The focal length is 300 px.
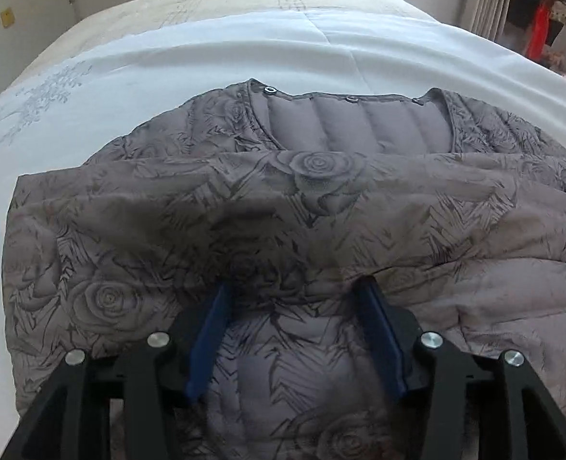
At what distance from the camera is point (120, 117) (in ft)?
0.763

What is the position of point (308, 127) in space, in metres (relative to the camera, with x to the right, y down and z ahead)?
(0.016, -0.065, 0.180)

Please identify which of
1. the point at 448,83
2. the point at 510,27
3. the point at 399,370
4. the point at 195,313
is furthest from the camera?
the point at 510,27

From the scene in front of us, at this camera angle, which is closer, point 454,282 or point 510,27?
point 454,282

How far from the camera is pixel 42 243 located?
110 mm

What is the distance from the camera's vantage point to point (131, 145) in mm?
176

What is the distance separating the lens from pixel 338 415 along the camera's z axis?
0.301 feet

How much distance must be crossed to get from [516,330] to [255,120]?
19.0cm

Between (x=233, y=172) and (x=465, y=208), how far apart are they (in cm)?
10.7

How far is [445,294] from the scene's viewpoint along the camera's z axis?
4.36 inches

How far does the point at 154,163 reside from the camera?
126 mm

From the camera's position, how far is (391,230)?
0.379 feet

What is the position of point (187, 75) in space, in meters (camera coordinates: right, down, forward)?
(-0.102, -0.162, 0.272)

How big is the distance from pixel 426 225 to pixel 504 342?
0.066 meters

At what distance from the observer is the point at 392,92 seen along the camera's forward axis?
0.786ft

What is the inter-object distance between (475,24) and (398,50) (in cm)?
171.0

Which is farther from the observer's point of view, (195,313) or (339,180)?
(339,180)

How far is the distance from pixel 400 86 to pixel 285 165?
0.201 metres

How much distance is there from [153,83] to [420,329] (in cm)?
32.2

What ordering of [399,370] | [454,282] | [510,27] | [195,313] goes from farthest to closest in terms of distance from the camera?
1. [510,27]
2. [454,282]
3. [195,313]
4. [399,370]

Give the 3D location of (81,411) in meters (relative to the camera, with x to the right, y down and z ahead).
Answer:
(-0.048, 0.044, 0.048)

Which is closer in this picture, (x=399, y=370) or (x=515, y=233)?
(x=399, y=370)

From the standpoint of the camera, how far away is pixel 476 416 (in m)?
0.061
